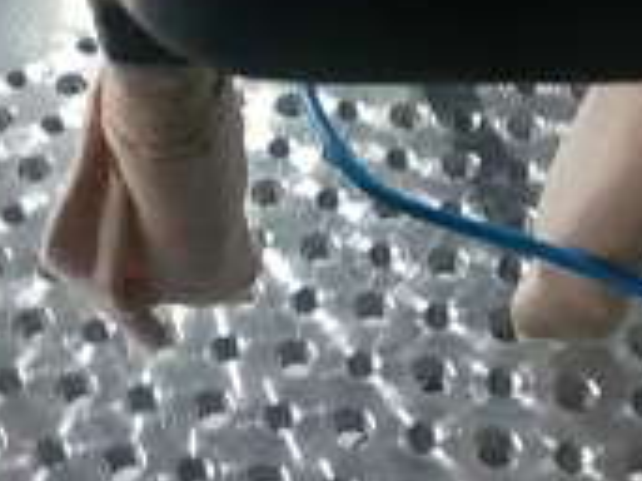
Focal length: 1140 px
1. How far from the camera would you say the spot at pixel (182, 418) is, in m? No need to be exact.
0.23 metres
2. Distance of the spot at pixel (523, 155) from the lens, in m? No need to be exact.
0.26 metres
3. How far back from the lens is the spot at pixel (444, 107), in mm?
275 millimetres
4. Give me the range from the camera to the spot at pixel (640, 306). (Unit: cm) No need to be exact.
24 centimetres
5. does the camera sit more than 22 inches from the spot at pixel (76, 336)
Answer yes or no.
No
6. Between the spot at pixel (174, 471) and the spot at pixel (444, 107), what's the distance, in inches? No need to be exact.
4 inches
